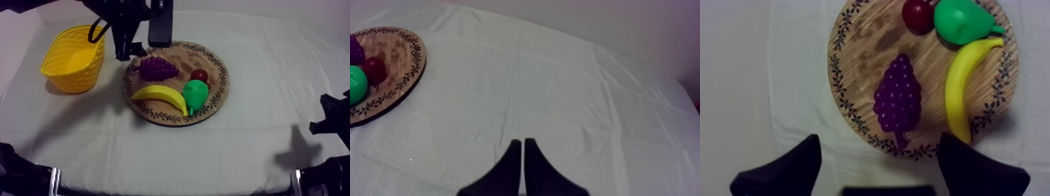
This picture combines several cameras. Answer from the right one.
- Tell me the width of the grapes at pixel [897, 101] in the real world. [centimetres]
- 6.8 cm
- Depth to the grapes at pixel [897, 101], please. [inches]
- 11.2 in
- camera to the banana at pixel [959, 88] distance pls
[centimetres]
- 25.4 cm
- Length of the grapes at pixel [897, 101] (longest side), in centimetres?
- 13.6 cm
